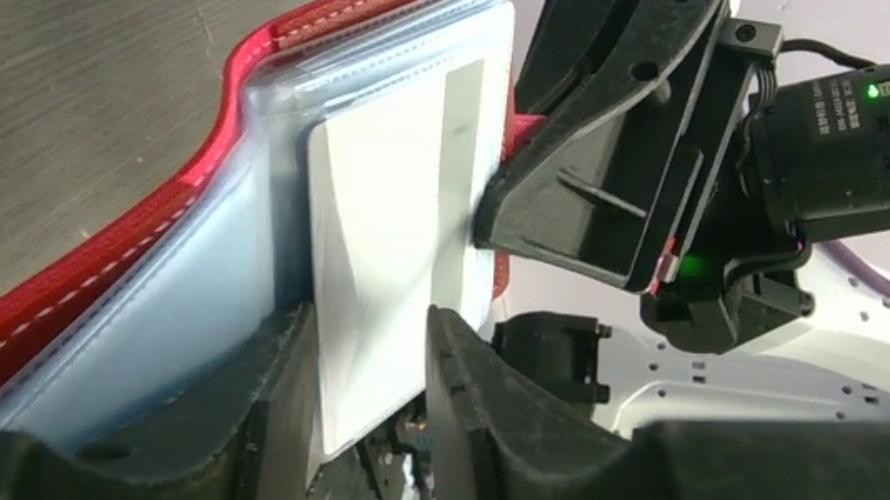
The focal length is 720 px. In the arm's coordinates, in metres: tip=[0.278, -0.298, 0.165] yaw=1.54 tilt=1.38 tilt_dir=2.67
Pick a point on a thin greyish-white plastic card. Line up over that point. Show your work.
Thin greyish-white plastic card: pixel (390, 224)
Spot straight below the gripper: (364, 312)
Error right in the picture ≈ -0.006 m, after correcting for the viewing angle (in raw pixels, the point is right of the landing spot)
Error up in the picture ≈ 0.017 m
Picture right, in the arm's axes = (cos(yaw), sin(yaw)) = (cos(1.54), sin(1.54)) = (0.031, 1.000)
Picture up, in the arm's axes = (-sin(yaw), cos(yaw)) = (-1.000, 0.031)
Move = error right * picture right + error up * picture up = -0.006 * (0.031, 1.000) + 0.017 * (-1.000, 0.031) = (-0.017, -0.005) m
New position = tip + move = (0.278, -0.298) + (-0.017, -0.005) = (0.261, -0.303) m
Length of the move = sqrt((-0.017)^2 + (-0.005)^2) = 0.018 m
Lined up already (within 0.02 m)? 0.018 < 0.02, so yes
